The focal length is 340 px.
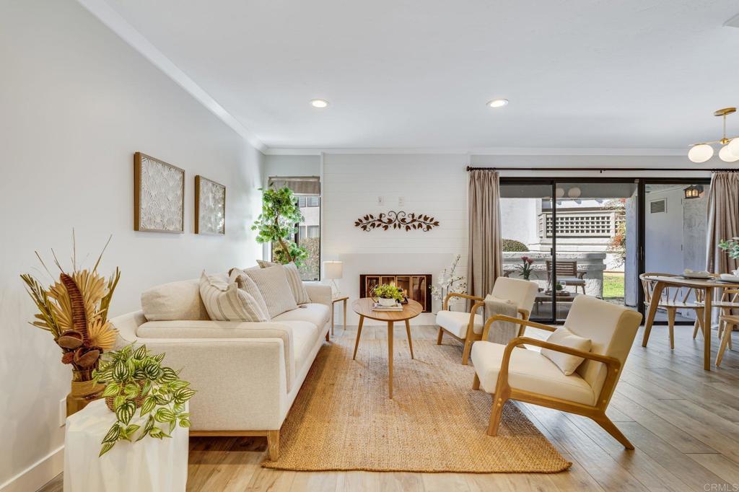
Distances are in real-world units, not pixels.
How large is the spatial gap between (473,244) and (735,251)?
3118mm

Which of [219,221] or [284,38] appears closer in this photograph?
[284,38]

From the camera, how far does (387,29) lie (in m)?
2.16

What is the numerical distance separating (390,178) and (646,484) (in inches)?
161

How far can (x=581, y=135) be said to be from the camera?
4.31m

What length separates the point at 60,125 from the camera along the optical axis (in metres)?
1.73

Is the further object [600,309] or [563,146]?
[563,146]

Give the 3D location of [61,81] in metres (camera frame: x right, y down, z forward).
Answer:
(-1.56, -0.83, 1.74)

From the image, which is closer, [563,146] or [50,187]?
[50,187]

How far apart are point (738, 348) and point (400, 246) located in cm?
400

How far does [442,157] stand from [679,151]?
11.0 ft

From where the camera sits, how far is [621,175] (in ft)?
16.4

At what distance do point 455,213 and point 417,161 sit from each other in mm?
935

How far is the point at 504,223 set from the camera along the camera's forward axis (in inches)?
204

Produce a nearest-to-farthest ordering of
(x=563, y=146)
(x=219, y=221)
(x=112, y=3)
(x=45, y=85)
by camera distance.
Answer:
(x=45, y=85) → (x=112, y=3) → (x=219, y=221) → (x=563, y=146)

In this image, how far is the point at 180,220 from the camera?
9.27 ft

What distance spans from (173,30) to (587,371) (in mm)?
3334

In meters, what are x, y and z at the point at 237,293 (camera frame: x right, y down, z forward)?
(-0.78, 0.28, 2.04)

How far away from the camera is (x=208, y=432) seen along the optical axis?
1.82 m

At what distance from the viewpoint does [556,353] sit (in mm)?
2244

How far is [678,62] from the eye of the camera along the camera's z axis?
8.29 feet

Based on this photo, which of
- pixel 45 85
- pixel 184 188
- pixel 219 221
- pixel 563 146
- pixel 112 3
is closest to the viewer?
pixel 45 85

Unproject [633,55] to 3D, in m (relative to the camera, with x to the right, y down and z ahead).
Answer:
(1.88, -1.35, 2.45)
